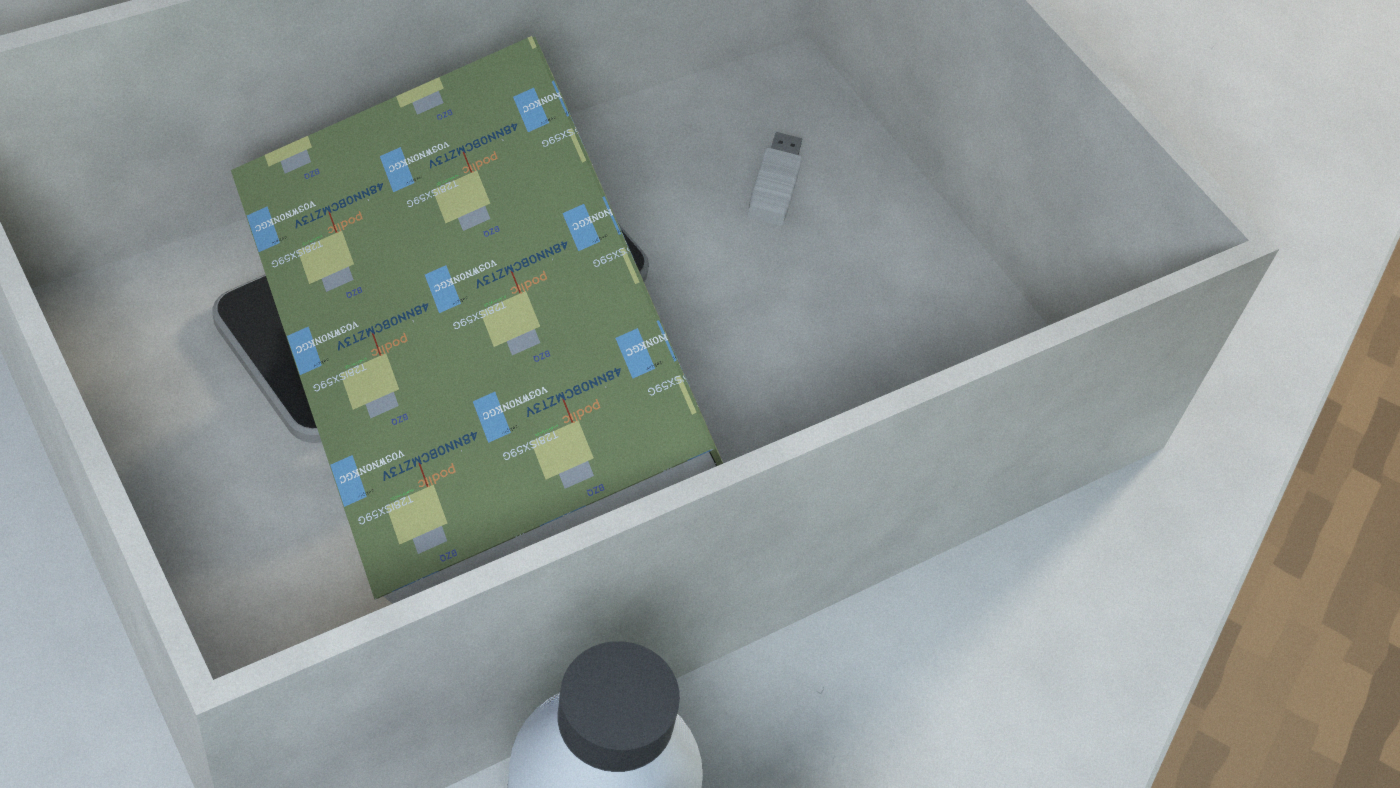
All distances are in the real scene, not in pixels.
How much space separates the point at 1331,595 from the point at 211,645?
4.225 feet

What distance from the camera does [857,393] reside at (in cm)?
69.3

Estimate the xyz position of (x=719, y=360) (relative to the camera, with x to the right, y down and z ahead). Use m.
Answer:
(0.008, -0.013, 0.695)

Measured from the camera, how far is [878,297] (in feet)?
2.37

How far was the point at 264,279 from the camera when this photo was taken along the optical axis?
682 millimetres

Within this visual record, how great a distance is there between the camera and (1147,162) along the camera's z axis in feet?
2.08

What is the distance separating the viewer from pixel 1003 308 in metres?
0.73

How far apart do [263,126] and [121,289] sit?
0.08 metres

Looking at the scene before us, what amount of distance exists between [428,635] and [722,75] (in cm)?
37.2

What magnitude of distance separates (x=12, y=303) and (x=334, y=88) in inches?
7.38

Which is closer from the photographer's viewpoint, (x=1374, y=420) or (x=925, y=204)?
(x=925, y=204)

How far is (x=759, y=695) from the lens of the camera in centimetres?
61.5

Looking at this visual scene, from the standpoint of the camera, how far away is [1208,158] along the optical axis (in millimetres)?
799

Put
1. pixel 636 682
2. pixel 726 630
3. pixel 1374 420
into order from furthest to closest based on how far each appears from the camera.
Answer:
1. pixel 1374 420
2. pixel 726 630
3. pixel 636 682

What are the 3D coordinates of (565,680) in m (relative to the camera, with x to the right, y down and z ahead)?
(-0.034, 0.072, 0.446)

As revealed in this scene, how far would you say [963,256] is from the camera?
0.74 meters

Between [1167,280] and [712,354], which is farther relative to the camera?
[712,354]
